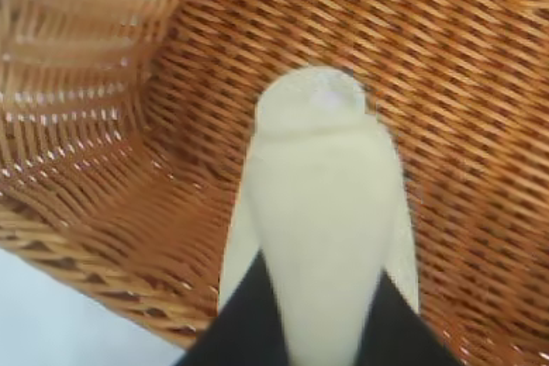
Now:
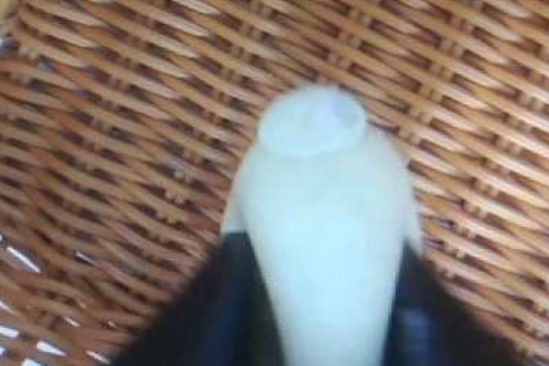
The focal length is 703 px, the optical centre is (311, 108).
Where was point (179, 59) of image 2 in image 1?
[263, 41]
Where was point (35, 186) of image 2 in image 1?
[182, 111]
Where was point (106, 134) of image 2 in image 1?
[223, 81]
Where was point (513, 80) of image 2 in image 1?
[439, 51]
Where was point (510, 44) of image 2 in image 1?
[437, 32]
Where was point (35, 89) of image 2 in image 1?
[185, 57]
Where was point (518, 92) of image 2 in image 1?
[442, 57]
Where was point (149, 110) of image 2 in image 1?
[247, 69]
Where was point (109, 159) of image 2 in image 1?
[224, 96]
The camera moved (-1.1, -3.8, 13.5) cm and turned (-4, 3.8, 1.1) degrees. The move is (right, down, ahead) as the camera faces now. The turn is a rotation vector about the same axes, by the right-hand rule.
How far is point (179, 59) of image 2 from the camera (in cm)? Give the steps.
Same point in image 1: (263, 41)
Lens distortion: small
With the camera's turn undone = (263, 41) rotated by (4, -3.8, -1.1) degrees = (213, -8)
Disparity in y = -8 - 59 = -67 px
Pixels from centre = -8 - 108 = -116 px
Depth = (focal length * move down - pixels from centre * move ahead) / disparity = (703 * (-3.8) - (-116) * 13.5) / (-67) = (-2671.4 - (-1566)) / (-67) = -1105.4 / (-67) = 16.5 cm
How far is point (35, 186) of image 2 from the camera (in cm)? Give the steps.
Same point in image 1: (182, 111)
Lens distortion: small
With the camera's turn undone = (182, 111) rotated by (4, -3.8, -1.1) degrees = (132, 64)
Disparity in y = 64 - 186 = -122 px
Pixels from centre = 64 - 108 = -44 px
Depth = (focal length * move down - pixels from centre * move ahead) / disparity = (703 * (-3.8) - (-44) * 13.5) / (-122) = (-2671.4 - (-594)) / (-122) = -2077.4 / (-122) = 17.0 cm
